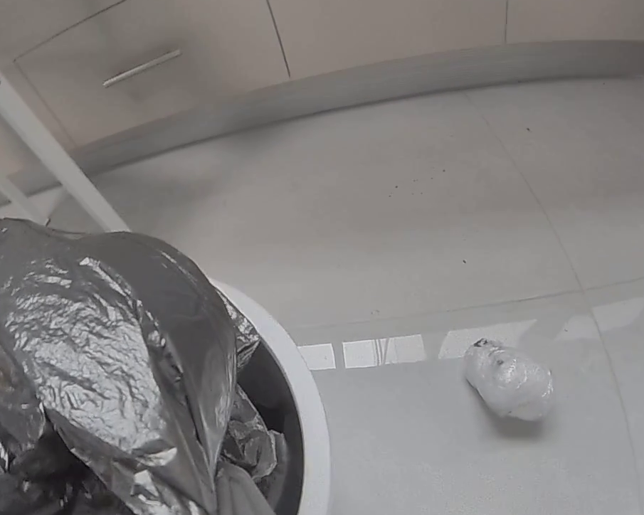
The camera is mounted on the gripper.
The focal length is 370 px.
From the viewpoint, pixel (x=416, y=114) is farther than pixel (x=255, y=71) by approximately 10 centimetres.
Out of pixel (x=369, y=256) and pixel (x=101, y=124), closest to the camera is pixel (x=369, y=256).
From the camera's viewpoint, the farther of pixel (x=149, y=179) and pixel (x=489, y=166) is pixel (x=149, y=179).
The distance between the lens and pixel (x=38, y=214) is 65 centimetres.
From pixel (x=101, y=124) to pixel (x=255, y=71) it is 32 centimetres.
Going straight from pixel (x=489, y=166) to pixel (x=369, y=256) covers 26 centimetres.
